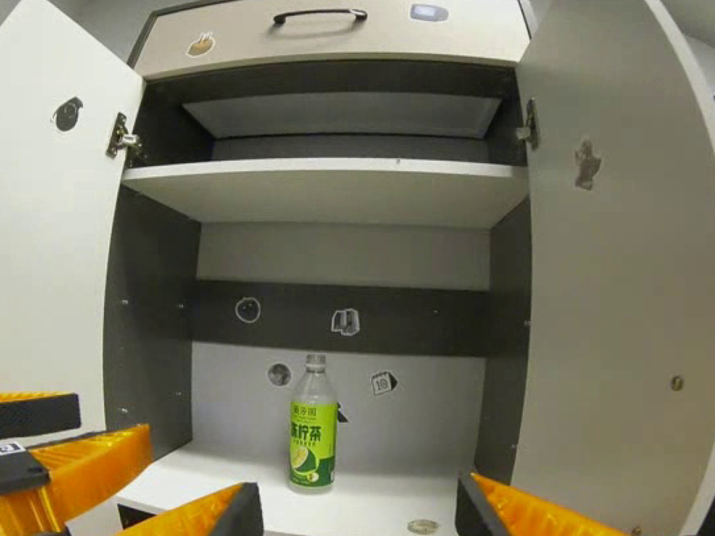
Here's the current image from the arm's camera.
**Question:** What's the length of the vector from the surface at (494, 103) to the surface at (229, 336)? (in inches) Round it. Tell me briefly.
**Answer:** Close to 22 in.

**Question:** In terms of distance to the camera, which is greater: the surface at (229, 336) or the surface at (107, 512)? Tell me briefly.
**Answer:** The surface at (229, 336).

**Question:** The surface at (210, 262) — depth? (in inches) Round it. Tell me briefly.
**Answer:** The depth is 26 in.

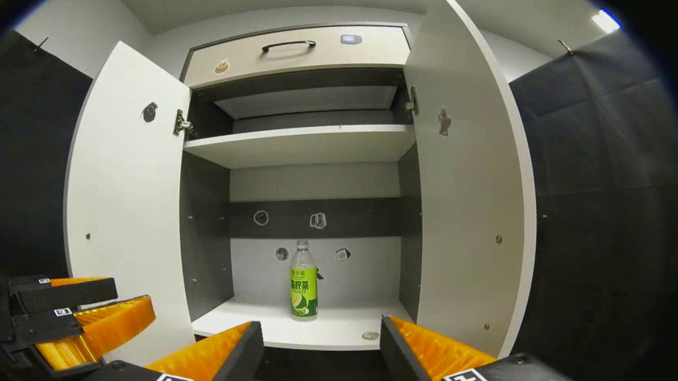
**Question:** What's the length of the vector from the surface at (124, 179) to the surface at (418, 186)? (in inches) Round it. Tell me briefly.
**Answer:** Close to 20 in.

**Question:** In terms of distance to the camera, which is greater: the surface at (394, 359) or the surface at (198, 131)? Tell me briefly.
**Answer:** The surface at (198, 131).

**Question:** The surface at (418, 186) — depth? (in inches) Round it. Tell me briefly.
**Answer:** The depth is 19 in.

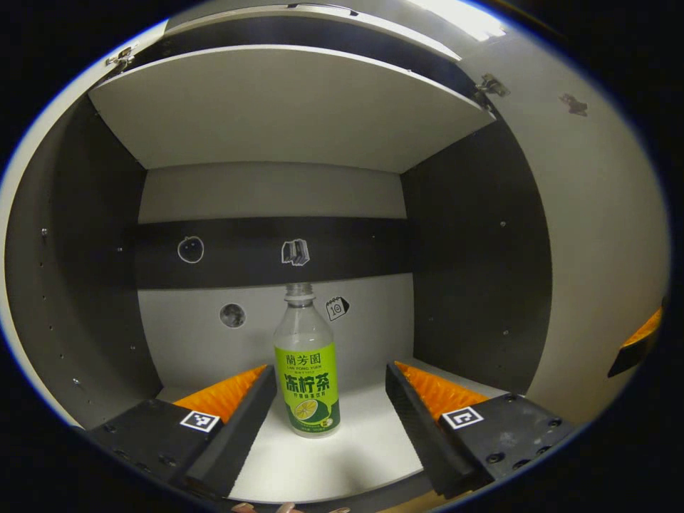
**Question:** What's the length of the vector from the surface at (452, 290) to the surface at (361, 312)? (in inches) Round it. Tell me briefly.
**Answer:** Close to 6 in.

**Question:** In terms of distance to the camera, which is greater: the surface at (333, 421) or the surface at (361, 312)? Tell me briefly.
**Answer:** The surface at (361, 312).

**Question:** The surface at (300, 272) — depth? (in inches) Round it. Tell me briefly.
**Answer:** The depth is 14 in.

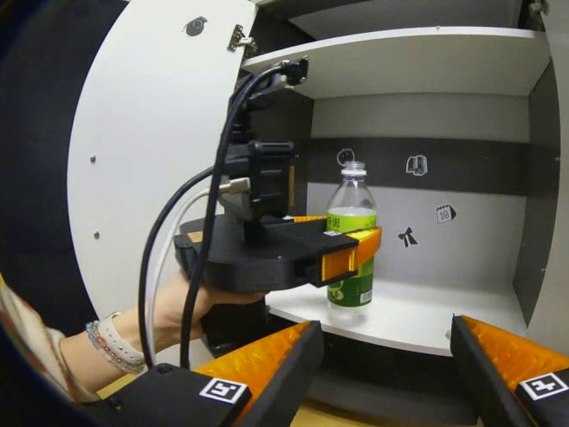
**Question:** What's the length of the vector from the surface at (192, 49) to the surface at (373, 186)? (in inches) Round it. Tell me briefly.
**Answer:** Close to 18 in.

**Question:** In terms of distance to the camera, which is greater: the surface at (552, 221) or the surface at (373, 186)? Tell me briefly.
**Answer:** The surface at (373, 186).

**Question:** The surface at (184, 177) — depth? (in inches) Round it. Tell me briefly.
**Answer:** The depth is 15 in.

